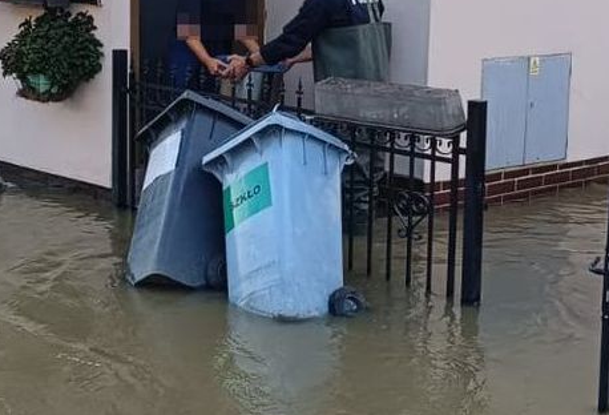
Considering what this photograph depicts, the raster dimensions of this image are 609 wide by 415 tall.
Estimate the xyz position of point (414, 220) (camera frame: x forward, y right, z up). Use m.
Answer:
(7.10, 0.57, -0.06)

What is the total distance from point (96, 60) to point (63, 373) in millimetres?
3305

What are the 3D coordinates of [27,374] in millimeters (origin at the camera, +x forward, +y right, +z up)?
(5773, -1154, -692)

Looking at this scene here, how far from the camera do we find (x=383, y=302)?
22.4 feet

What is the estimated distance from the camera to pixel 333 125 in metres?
7.11

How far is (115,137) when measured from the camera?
28.2 ft

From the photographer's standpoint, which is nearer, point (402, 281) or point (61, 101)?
point (402, 281)

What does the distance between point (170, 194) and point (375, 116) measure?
1.10m

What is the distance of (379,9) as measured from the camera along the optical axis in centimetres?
810

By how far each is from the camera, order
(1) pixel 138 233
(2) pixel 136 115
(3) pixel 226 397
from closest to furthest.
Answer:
1. (3) pixel 226 397
2. (1) pixel 138 233
3. (2) pixel 136 115

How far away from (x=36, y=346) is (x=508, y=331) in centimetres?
215

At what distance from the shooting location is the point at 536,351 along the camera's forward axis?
6.11 meters

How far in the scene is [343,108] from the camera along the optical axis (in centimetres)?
689

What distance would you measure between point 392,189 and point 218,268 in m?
1.04

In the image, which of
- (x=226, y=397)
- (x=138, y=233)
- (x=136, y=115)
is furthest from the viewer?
(x=136, y=115)

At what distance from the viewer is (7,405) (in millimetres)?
5425

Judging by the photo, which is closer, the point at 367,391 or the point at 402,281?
the point at 367,391

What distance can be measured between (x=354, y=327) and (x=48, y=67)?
10.5 feet

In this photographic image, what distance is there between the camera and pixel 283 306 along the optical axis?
6481mm

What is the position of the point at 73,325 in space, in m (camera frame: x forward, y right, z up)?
(6.42, -1.07, -0.54)

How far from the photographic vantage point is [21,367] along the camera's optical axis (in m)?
5.85

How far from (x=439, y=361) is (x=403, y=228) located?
90.7 inches

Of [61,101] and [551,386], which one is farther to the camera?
[61,101]
